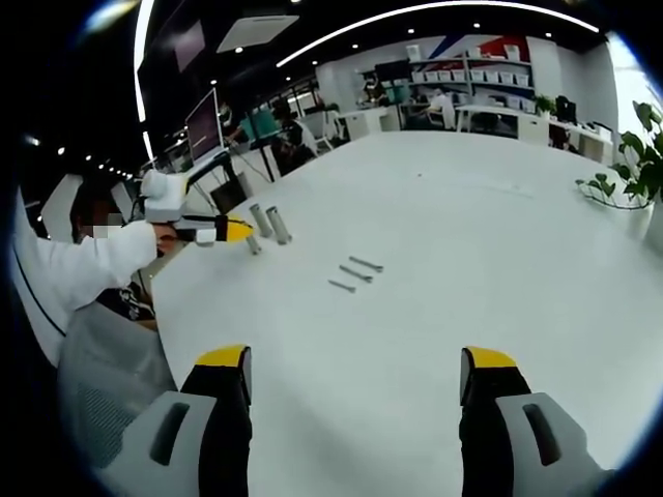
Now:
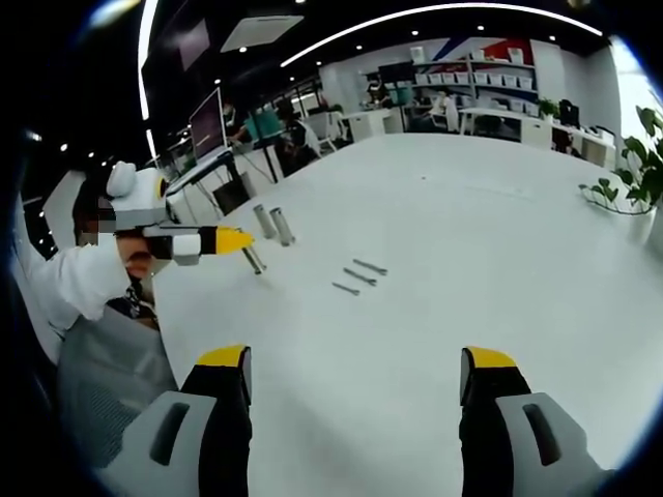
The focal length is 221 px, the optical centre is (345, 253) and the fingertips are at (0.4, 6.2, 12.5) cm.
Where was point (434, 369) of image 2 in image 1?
[430, 367]
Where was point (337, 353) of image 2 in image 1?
[332, 351]
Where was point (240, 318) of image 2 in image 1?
[237, 315]
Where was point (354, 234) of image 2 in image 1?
[350, 232]
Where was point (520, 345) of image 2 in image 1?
[518, 343]
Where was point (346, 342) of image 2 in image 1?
[342, 339]
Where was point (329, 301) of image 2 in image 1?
[325, 299]
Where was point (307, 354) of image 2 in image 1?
[303, 351]
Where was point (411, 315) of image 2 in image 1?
[407, 312]
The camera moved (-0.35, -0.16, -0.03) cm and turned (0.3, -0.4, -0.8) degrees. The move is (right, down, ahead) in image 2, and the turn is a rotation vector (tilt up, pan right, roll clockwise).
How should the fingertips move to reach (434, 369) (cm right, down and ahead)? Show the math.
Match in image 1: (430, 367)
Lens distortion: too large to triangulate
Estimated depth: about 15.7 cm
Right of the camera: about 7.5 cm
Down from the camera: about 9.8 cm
From the fingertips = (right, down, depth) - fingertips = (7.5, 9.8, 15.7) - (0.4, 6.2, 12.5) = (7.1, 3.6, 3.2) cm
Is that point where the fingertips would close? no
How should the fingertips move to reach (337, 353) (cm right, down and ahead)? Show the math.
Match in image 1: (332, 351)
Lens distortion: small
Corrected for the turn = (332, 351) rotated by (-0.3, 0.4, 0.8) degrees = (332, 352)
Parallax in x = 332 - 337 = -5 px, too small to triangulate
Estimated depth: about 19.4 cm
Right of the camera: about -0.8 cm
Down from the camera: about 9.5 cm
From the fingertips = (right, down, depth) - fingertips = (-0.8, 9.5, 19.4) - (0.4, 6.2, 12.5) = (-1.2, 3.3, 6.9) cm
Is that point where the fingertips would close? no
